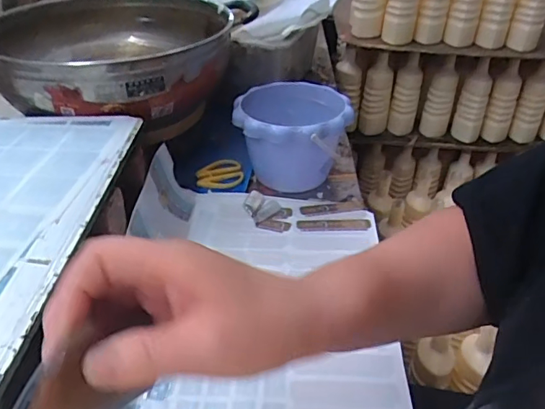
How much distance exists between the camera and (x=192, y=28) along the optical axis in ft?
2.633

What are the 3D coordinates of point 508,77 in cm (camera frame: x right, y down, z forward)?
(62.3, -33.3, 127.7)

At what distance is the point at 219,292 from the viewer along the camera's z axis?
0.759ft

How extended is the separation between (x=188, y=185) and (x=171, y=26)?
0.330 m

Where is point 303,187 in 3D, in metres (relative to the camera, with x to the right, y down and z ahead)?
(0.044, -0.024, 0.699)

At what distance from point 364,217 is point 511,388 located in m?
0.370

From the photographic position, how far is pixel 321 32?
1145mm

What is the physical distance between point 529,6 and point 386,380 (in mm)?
1119

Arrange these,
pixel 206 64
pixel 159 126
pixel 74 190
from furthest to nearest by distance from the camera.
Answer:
pixel 159 126, pixel 206 64, pixel 74 190

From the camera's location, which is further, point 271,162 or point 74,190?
point 271,162

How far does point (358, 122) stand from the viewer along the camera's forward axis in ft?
4.628

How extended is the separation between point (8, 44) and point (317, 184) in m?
0.546

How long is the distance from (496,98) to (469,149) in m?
0.158

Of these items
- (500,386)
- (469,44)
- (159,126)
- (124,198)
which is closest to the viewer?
(500,386)

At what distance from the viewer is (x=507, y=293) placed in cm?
31.6

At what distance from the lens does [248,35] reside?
2.620 ft

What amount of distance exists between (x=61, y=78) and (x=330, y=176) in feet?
1.223

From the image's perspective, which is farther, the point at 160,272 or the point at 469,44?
the point at 469,44

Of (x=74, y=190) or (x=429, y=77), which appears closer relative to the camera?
(x=74, y=190)

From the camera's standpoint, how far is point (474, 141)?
4.524 ft

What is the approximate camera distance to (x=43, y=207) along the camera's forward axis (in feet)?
1.428

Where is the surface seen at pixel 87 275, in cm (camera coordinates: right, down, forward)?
(-8.4, 3.2, 22.6)

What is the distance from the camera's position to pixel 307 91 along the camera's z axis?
70.5 cm
